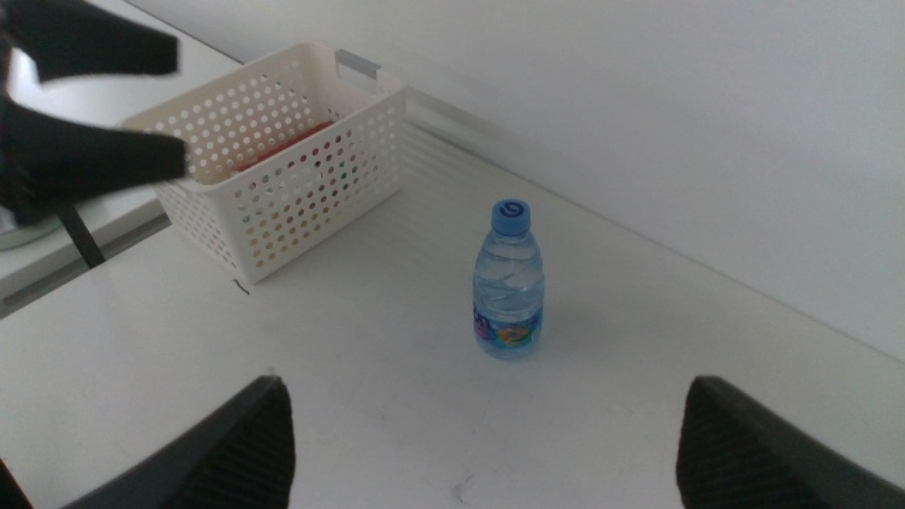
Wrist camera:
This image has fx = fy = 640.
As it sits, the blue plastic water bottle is 19 centimeters tall.
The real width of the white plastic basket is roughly 28 centimeters.
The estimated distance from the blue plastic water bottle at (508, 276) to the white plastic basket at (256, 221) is 26 centimeters.
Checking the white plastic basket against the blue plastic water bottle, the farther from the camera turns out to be the white plastic basket.
